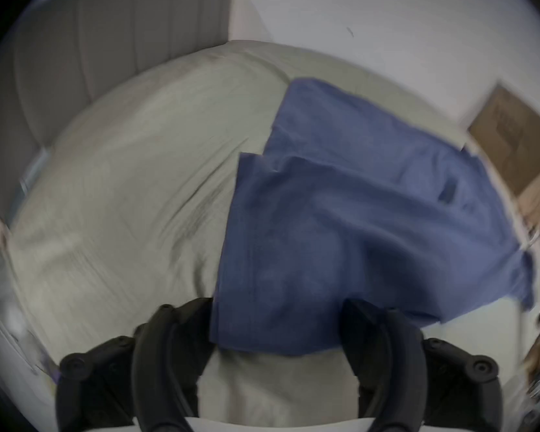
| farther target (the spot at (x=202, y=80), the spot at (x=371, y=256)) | spot at (x=202, y=80) |
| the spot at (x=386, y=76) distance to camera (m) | 0.549 |
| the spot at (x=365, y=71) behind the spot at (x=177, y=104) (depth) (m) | 0.277 |
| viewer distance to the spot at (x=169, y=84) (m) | 0.214 |
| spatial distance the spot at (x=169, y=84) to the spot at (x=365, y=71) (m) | 0.624 |
